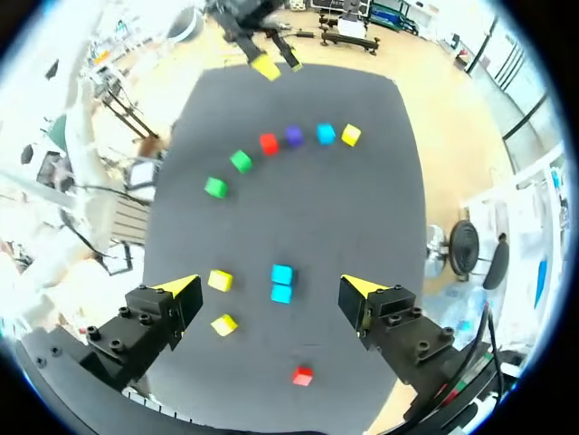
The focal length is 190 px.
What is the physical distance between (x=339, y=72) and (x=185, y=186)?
558mm

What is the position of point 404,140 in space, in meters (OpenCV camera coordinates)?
(0.331, -0.183, 0.393)

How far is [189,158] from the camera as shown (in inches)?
17.04

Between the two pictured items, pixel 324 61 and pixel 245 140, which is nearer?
pixel 245 140

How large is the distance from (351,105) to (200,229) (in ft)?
1.598

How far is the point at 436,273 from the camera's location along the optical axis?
3.008 ft

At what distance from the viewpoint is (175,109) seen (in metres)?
1.456

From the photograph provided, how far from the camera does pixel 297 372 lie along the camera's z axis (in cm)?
29.1

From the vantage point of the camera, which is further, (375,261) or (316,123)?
(316,123)

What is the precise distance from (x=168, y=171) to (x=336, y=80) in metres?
0.539

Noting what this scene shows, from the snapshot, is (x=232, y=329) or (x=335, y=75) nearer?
(x=232, y=329)

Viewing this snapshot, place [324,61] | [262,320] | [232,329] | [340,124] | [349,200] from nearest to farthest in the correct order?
[232,329], [262,320], [349,200], [340,124], [324,61]

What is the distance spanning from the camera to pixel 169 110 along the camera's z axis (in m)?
1.463

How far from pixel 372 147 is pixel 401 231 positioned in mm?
205

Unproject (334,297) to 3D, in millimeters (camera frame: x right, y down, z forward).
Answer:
(111, 169, 336)

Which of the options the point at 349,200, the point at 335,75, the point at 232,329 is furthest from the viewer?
the point at 335,75

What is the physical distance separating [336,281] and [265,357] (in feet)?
0.736

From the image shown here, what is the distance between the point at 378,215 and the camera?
363 mm

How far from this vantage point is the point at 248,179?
0.406 m

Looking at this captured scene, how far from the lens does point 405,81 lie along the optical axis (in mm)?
1313

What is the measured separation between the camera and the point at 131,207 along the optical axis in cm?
61.1

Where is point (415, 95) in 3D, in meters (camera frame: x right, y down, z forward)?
(1.374, -1.151, 1.263)

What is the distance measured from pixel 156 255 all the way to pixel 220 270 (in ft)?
0.577
